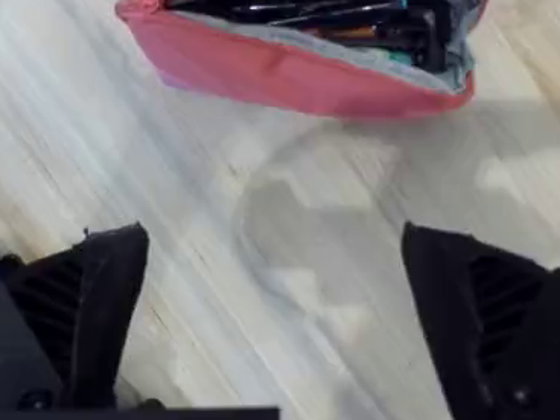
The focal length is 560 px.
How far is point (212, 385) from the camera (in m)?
0.464
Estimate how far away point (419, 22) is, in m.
0.359
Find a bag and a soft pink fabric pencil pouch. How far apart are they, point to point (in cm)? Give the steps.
Bag: at (250, 28), depth: about 32.2 cm
Soft pink fabric pencil pouch: at (276, 66), depth: about 33.0 cm
Offset in the image plane: about 2.5 cm
Depth offset = 33.0 - 32.2 = 0.8 cm
Straight-line distance = sqrt(offset in the image plane^2 + depth offset^2) = sqrt(2.5^2 + 0.8^2) = 2.6 cm
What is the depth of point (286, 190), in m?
0.421
